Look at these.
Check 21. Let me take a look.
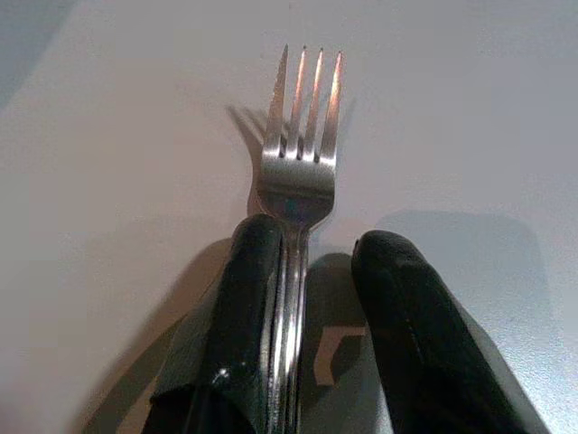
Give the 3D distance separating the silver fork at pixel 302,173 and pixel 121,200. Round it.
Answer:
Around 6 centimetres.
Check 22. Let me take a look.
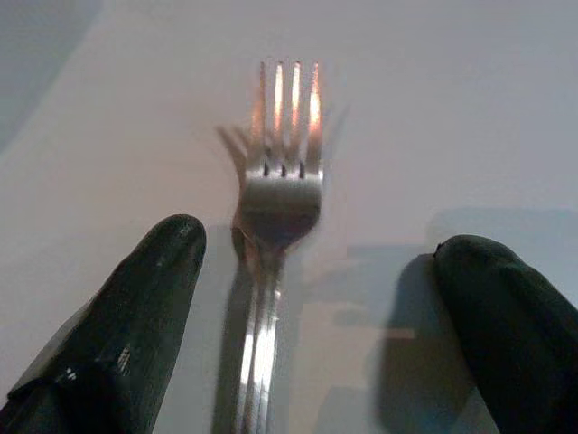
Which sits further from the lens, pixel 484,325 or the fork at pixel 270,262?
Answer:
The fork at pixel 270,262.
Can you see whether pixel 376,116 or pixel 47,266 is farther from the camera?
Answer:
Pixel 376,116.
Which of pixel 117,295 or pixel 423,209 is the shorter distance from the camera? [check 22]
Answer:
Pixel 117,295.
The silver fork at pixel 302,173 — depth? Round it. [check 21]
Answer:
Around 12 centimetres.
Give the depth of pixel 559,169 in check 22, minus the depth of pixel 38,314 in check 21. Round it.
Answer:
2 centimetres.
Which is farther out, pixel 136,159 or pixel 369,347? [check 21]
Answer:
Pixel 136,159.
